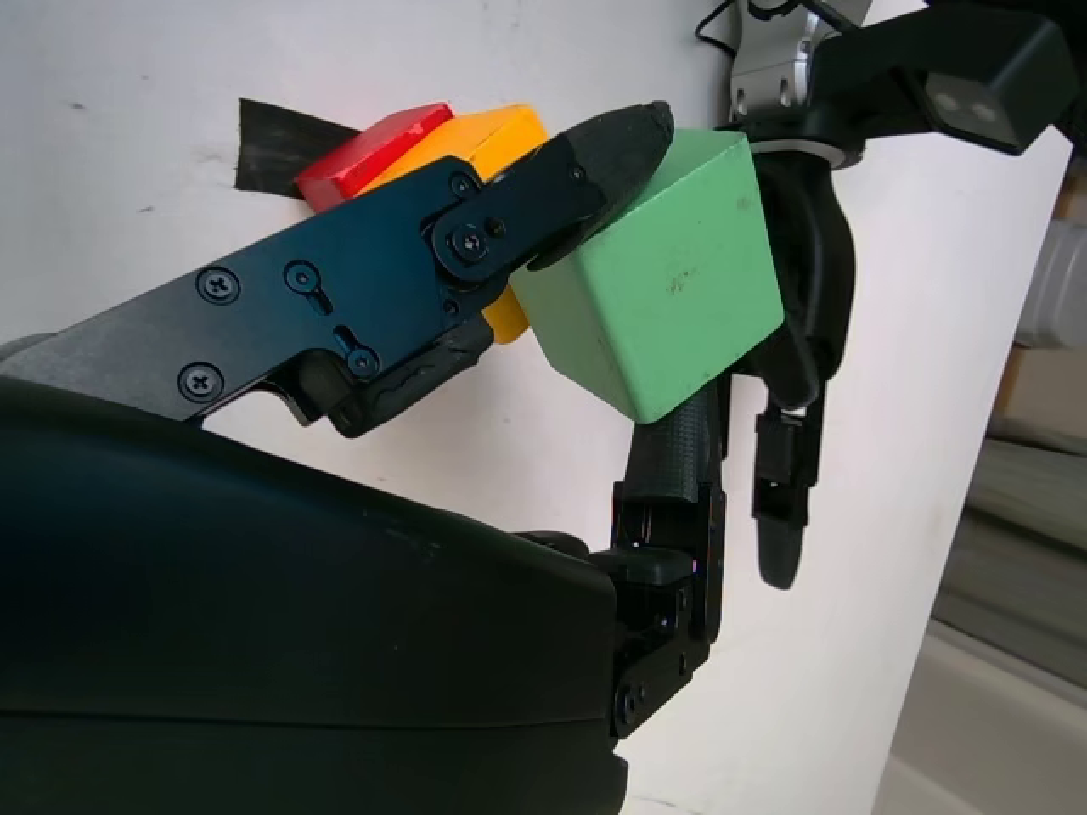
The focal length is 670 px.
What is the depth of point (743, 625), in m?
0.478
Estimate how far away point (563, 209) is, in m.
0.099
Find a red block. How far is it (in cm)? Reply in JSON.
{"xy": [337, 177], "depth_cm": 20.2}
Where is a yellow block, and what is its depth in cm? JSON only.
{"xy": [488, 140], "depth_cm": 17.3}
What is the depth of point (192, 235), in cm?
22.3
